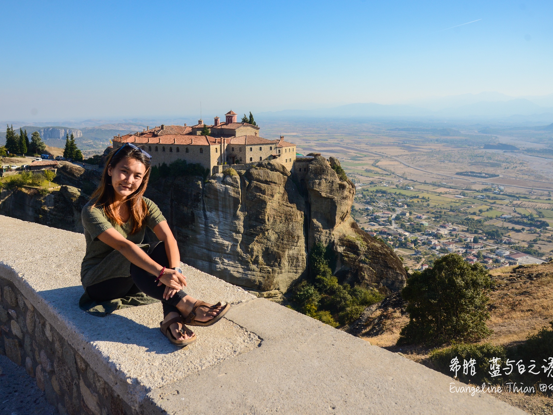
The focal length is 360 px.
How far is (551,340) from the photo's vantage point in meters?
5.91

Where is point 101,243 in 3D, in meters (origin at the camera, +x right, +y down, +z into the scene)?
(-1.53, 0.31, 3.19)

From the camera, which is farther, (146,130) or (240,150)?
(146,130)

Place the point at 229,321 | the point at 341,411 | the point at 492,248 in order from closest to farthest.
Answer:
the point at 341,411
the point at 229,321
the point at 492,248

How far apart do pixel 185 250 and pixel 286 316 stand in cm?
2915

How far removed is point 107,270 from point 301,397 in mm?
1965

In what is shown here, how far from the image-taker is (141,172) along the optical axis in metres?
3.23

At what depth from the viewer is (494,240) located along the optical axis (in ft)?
225

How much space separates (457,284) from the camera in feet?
28.3

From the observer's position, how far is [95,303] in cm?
325

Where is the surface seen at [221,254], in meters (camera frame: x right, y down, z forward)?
(-4.62, 3.94, 30.63)

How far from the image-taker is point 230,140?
32863 millimetres

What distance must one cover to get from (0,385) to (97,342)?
1756mm

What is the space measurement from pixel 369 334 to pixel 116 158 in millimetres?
10711

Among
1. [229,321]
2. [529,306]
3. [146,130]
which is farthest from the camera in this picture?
[146,130]

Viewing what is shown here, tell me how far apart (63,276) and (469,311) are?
8379 millimetres

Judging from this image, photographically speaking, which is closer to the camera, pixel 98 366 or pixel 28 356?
pixel 98 366

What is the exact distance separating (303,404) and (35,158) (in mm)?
43532

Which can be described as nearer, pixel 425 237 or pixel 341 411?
pixel 341 411

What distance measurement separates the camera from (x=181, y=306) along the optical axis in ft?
9.08

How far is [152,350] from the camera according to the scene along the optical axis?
8.88ft

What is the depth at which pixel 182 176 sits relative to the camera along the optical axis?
103 feet

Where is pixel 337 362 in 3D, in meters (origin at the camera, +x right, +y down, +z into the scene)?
(0.44, 1.12, 2.60)
